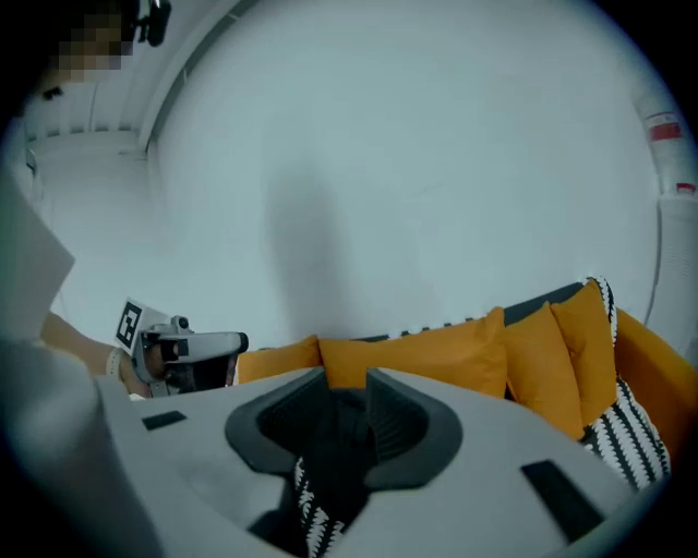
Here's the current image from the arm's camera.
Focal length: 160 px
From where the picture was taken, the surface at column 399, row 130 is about 0.326 metres away.
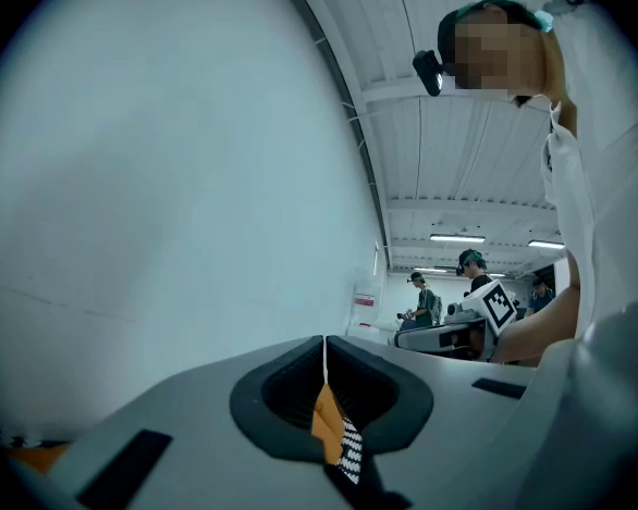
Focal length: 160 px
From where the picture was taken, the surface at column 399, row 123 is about 1.298 metres away.
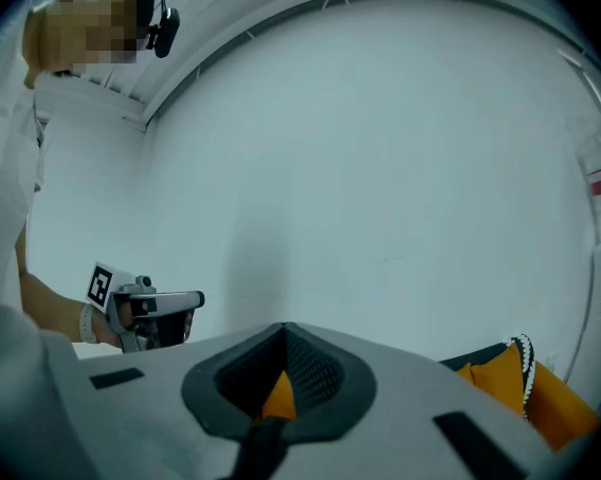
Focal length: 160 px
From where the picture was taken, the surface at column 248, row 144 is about 0.627 metres away.
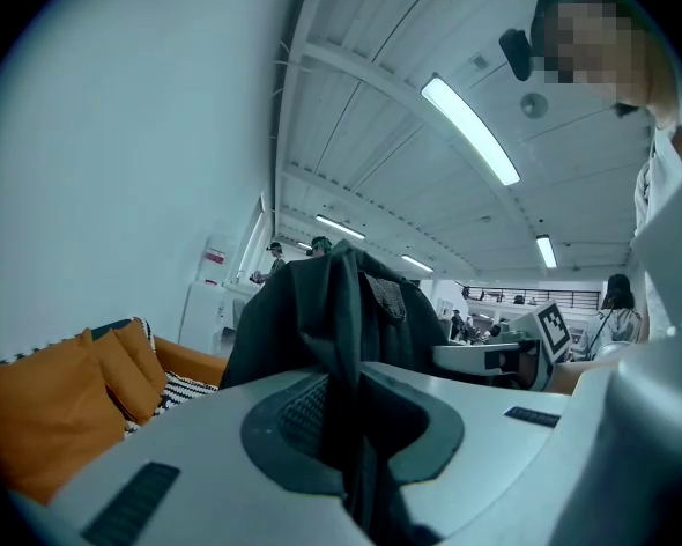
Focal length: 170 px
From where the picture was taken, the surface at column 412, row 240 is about 3.637 metres away.
